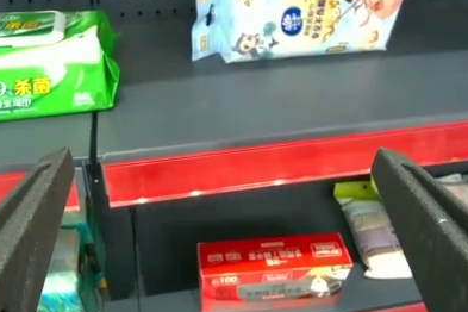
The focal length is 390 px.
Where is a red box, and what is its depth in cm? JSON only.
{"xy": [269, 273], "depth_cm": 60.2}
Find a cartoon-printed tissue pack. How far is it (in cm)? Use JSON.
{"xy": [285, 5], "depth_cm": 42.5}
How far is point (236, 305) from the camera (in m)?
0.655
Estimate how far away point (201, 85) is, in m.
0.434
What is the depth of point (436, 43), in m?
0.505
